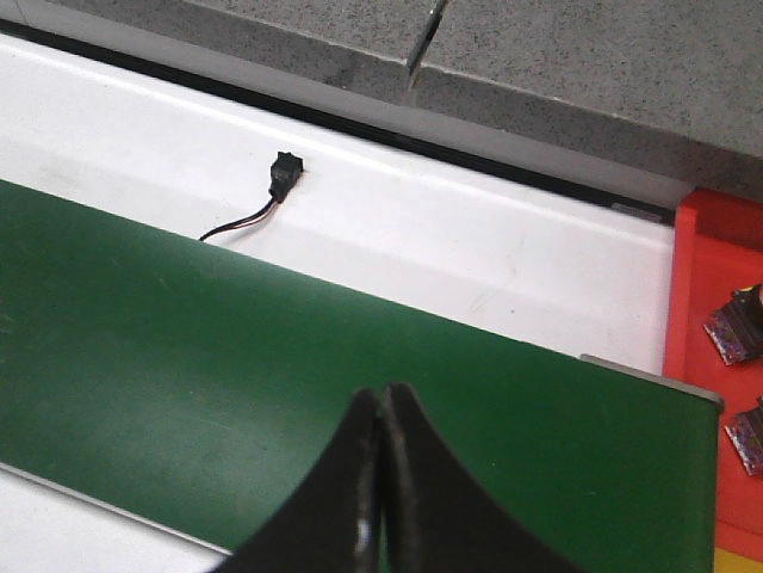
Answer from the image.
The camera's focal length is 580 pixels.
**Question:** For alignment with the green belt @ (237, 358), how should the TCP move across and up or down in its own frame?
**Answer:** Left by 7.7 cm, down by 8.1 cm.

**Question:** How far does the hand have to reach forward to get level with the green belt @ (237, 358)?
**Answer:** 17.9 cm.

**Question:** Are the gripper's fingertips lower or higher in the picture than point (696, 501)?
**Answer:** Higher.

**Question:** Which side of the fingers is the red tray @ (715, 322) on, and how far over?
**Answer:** Right by 22.5 cm.

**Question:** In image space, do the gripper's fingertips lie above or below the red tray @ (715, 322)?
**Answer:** Below.

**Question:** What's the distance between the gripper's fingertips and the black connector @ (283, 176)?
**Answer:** 36.0 cm.

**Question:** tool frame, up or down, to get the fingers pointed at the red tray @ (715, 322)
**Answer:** Down.

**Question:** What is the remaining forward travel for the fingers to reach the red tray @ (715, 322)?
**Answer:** 25.7 cm.

